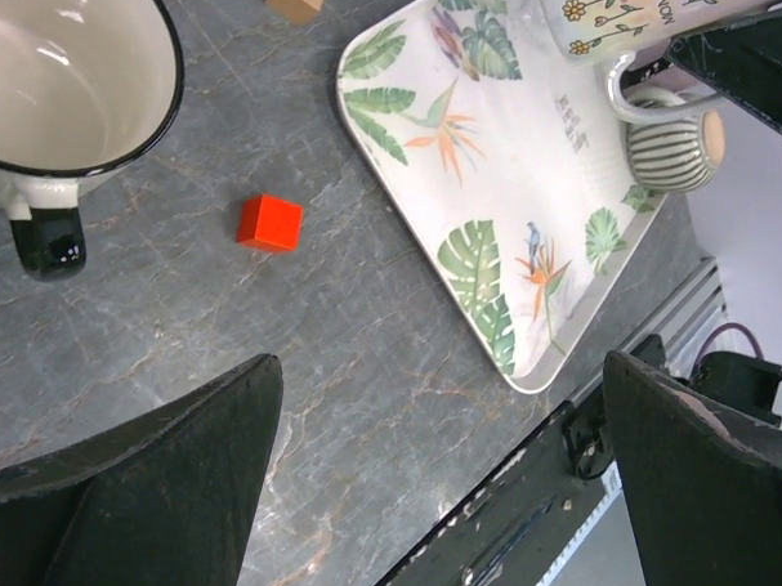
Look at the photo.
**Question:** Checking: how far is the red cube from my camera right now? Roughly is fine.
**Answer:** about 30 centimeters

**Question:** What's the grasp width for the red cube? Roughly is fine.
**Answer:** about 3 centimeters

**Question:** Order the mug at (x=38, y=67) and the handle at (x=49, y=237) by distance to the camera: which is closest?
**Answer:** the handle

